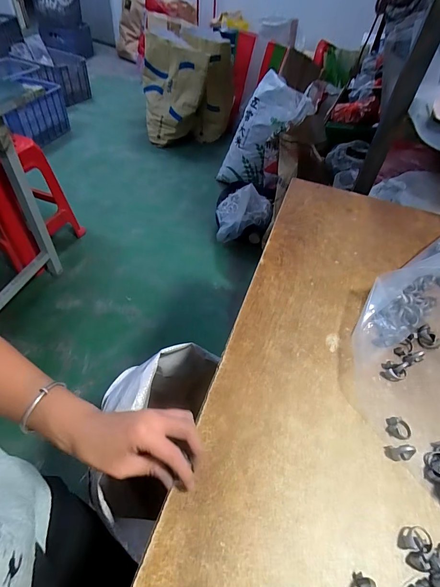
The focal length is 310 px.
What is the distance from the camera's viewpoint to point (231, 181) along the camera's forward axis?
1.96 meters

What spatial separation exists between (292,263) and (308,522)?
1.169 feet

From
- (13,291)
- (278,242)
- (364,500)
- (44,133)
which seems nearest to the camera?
(364,500)

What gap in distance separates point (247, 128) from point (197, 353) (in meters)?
1.48

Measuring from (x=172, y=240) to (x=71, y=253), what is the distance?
1.701 feet

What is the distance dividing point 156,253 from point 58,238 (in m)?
0.53

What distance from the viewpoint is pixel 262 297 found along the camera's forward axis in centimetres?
47.9

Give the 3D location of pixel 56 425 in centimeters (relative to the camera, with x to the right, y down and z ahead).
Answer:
(-16.3, 13.1, 31.4)

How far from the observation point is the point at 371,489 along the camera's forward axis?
32.3 cm

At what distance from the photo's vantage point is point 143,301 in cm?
141.2

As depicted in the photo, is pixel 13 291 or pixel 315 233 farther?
pixel 13 291

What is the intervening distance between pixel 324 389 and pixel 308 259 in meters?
0.23

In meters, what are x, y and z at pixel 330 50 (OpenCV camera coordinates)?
(0.652, -1.436, 1.855)

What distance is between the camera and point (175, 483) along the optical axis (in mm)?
304

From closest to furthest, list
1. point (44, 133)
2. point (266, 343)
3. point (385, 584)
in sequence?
1. point (385, 584)
2. point (266, 343)
3. point (44, 133)

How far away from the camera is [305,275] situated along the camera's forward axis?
51.5 centimetres

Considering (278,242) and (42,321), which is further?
(42,321)

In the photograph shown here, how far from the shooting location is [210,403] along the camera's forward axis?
36.9 centimetres

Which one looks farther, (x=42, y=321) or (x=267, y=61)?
(x=267, y=61)

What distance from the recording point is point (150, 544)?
28.0cm

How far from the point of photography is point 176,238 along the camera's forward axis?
69.17 inches

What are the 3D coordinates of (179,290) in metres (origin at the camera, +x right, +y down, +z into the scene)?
(-0.187, -0.015, 1.470)

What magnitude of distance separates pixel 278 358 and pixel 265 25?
2251mm
